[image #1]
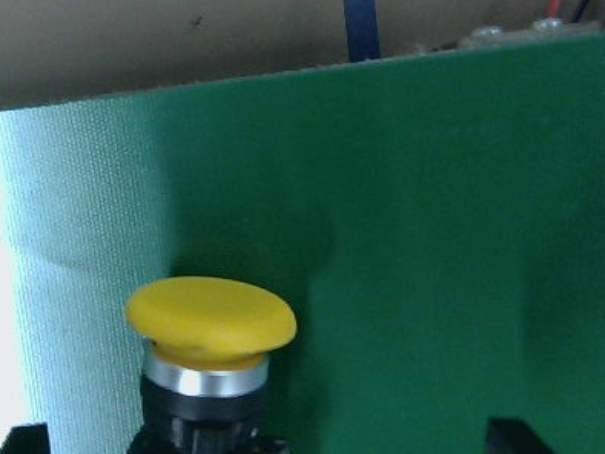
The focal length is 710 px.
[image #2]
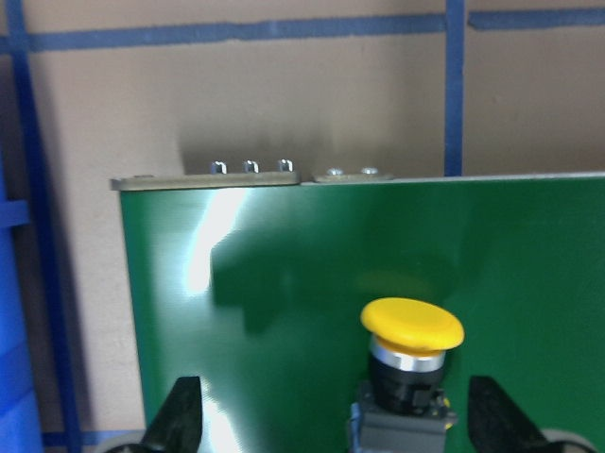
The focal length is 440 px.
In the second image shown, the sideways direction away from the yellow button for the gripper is left.
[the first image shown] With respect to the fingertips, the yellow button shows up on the left side of the frame.
